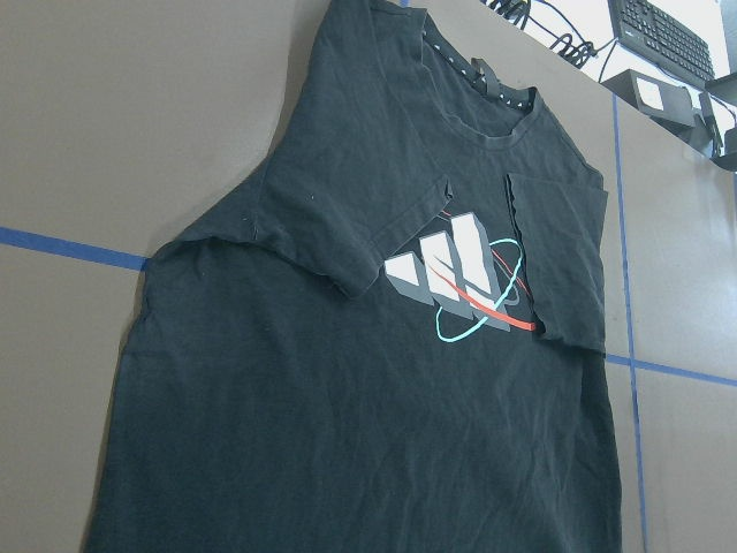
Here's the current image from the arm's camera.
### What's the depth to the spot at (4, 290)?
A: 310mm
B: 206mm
A

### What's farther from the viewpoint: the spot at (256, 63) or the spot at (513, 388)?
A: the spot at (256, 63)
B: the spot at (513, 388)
B

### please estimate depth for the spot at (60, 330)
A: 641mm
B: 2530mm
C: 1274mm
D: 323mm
D

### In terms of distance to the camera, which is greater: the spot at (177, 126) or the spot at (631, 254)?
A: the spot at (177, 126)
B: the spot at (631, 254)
B

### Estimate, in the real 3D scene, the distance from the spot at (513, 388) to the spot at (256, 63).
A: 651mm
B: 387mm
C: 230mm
B

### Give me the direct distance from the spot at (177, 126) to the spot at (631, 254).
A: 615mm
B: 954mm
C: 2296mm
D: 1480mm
A

